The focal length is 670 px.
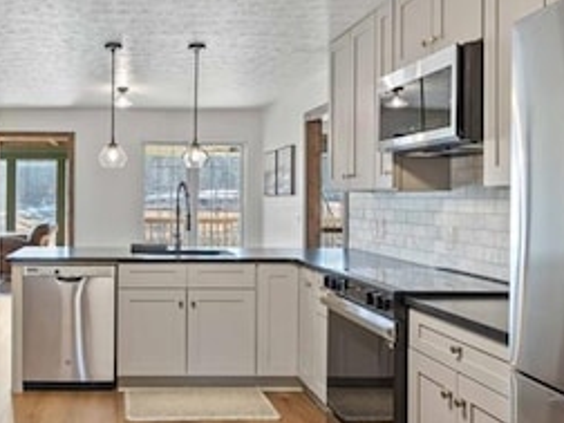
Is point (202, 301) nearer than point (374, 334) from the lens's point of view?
No

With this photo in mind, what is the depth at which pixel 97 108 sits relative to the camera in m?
7.60

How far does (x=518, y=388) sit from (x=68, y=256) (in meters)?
3.15

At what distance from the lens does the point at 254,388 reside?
180 inches

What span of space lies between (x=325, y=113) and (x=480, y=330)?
145 inches

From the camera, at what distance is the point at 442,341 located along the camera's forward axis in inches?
104

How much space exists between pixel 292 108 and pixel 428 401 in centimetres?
443

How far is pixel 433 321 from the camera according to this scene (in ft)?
8.91

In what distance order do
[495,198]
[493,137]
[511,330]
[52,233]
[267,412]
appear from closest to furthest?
1. [511,330]
2. [493,137]
3. [495,198]
4. [267,412]
5. [52,233]

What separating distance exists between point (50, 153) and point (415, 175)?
27.4 ft

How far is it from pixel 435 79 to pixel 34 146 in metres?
8.67

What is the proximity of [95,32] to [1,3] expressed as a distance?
79 cm

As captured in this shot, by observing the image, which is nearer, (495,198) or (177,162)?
(495,198)

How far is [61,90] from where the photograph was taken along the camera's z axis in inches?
247

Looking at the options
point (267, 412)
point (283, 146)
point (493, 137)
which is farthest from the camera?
point (283, 146)

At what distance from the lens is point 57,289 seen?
4.23 metres

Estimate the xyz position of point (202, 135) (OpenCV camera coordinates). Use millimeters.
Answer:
(-971, -912, 8012)

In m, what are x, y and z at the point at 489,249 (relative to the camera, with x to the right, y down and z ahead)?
(0.93, 0.18, 3.48)

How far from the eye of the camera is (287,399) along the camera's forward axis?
4.39m

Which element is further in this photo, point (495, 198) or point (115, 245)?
point (115, 245)

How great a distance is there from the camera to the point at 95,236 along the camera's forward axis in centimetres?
782

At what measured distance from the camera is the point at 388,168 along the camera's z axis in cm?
384

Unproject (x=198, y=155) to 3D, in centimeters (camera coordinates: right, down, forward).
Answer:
(-67, -44, 523)
